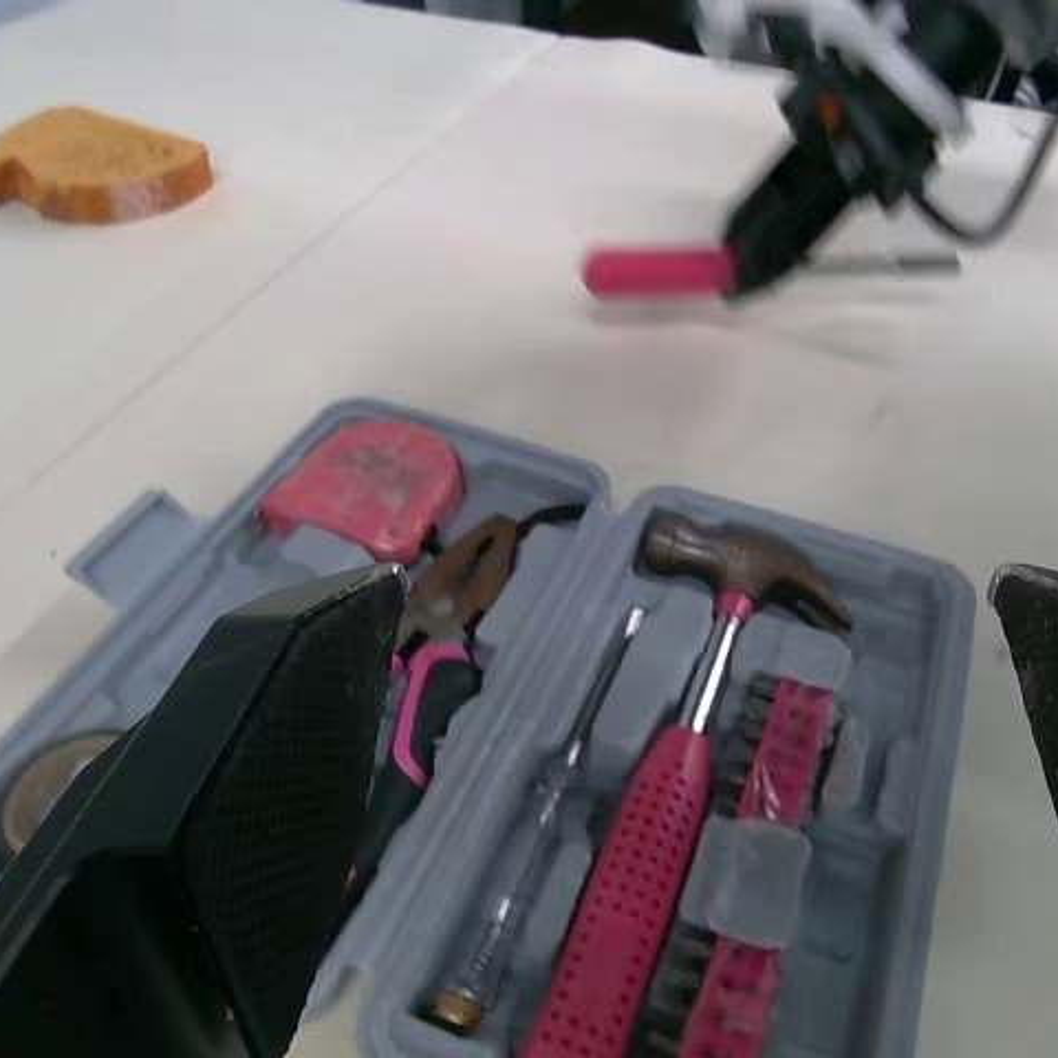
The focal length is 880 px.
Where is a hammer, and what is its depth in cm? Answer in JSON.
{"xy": [750, 571], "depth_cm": 28.6}
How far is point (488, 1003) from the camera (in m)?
0.204
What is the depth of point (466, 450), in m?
0.324
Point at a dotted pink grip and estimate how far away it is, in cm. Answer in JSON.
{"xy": [638, 876], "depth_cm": 22.0}
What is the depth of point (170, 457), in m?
0.336
